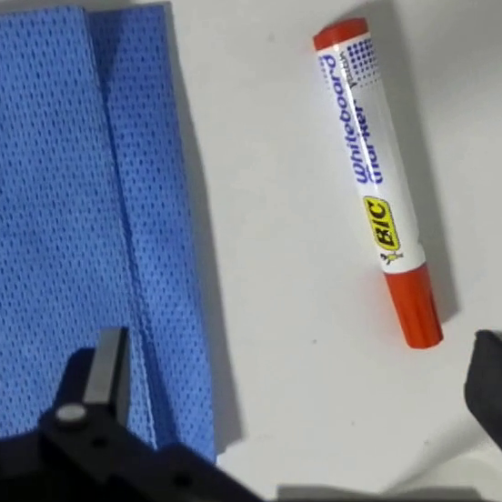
- the orange marker, width
(Unit: cm) Leave out the unit.
= 1.9
- What length does the orange marker have? (Unit: cm) Leave out the unit.
= 13.6
- How distant is the white counter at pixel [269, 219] from the orange marker at pixel [376, 166]? (Unit: cm) Leave out the unit.
= 4.7
- Depth reading at the white counter? (Unit: cm) Leave out the unit.
= 27.4
